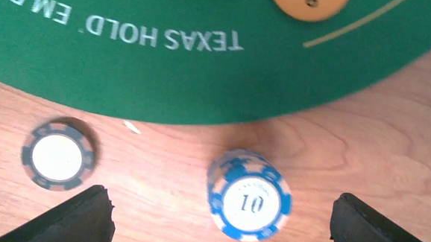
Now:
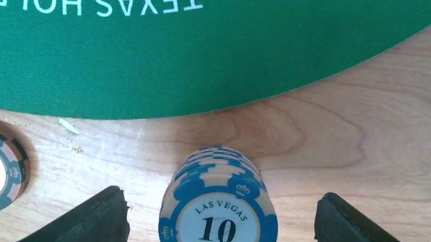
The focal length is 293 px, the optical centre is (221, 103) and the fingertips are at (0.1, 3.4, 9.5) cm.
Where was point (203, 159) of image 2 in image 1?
[240, 155]
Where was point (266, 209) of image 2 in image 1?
[285, 190]
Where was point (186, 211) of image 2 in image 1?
[231, 188]
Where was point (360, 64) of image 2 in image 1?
[347, 96]
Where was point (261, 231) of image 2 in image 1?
[281, 206]
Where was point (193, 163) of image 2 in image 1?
[232, 157]
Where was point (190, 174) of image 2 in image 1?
[233, 164]
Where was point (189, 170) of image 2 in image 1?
[230, 161]
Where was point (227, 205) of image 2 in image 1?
[259, 186]
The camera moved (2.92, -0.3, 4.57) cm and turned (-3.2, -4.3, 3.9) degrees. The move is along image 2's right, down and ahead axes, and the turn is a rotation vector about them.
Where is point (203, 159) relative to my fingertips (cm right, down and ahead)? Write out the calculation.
In image 1: (240, 155)
Lens distortion: small
Without the rotation = (240, 155) rotated by (3.2, 4.3, -3.9) degrees = (265, 136)
Shift in x = 265 − 203 = 62 px
Pixels from centre = 265 − 221 = 44 px
Depth = (focal length × move right − pixels from centre × move ahead) / shift = (293 × 2.92 − 44 × 4.57) / 62 = (855.56 − 201.08) / 62 = 654.48 / 62 = 10.6 cm
Right of the camera = (x − centre x) × depth / focal length = (203 − 221) × 10.6 / 293 = -0.7 cm
Down from the camera = (y − centre y) × depth / focal length = (159 − 103) × 10.6 / 293 = 2.0 cm
From the fingertips = (right, down, depth) − fingertips = (-0.7, 2.0, 10.6) − (0.1, 3.4, 9.5) = (-0.8, -1.4, 1.1) cm
Between the fingers? no
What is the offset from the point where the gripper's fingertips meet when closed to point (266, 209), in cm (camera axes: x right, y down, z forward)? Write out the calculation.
In image 1: (285, 190)
Lens distortion: small
Without the rotation = (285, 190) rotated by (3.2, 4.3, -3.9) degrees = (313, 169)
Shift in x = 313 − 266 = 47 px
Pixels from centre = 313 − 221 = 92 px
Depth = (focal length × move right − pixels from centre × move ahead) / shift = (293 × 2.92 − 92 × 4.57) / 47 = (855.56 − 420.44) / 47 = 435.12 / 47 = 9.3 cm
Right of the camera = (x − centre x) × depth / focal length = (266 − 221) × 9.3 / 293 = 1.4 cm
Down from the camera = (y − centre y) × depth / focal length = (209 − 103) × 9.3 / 293 = 3.4 cm
From the fingertips = (right, down, depth) − fingertips = (1.4, 3.4, 9.3) − (0.1, 3.4, 9.5) = (1.3, 0.0, -0.2) cm
Between the fingers? yes
